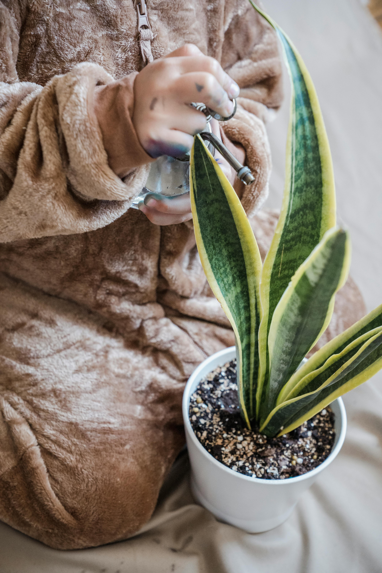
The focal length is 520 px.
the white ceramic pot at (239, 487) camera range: 0.423 m.
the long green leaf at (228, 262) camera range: 0.387 m.
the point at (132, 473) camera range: 0.484 m.
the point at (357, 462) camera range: 0.578 m.
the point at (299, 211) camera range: 0.358 m.
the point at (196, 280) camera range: 0.541 m.
